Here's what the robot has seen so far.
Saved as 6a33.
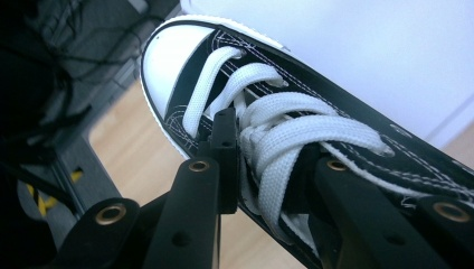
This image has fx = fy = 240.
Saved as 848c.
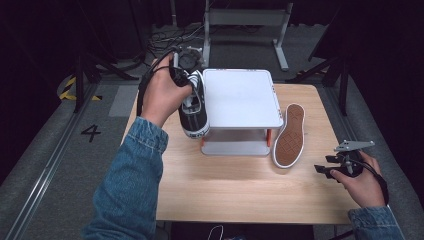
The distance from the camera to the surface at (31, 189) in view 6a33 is one hundred thirty-three centimetres.
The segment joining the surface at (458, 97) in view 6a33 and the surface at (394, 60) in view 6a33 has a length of nine centimetres.
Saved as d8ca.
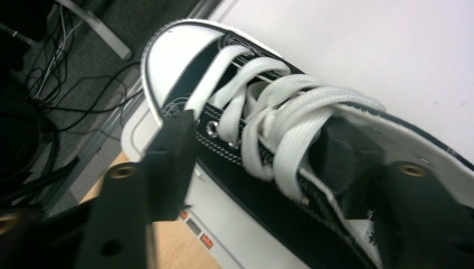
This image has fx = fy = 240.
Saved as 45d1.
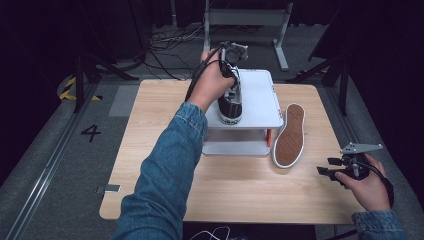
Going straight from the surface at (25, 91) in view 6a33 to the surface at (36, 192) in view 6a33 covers fifty-six centimetres.
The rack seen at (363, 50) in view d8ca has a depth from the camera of thirty-two centimetres.
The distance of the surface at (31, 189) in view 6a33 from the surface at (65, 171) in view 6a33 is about eighteen centimetres.
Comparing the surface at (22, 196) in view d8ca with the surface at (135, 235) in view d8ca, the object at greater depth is the surface at (22, 196) in view d8ca.
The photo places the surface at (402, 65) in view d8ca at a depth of thirty-one centimetres.
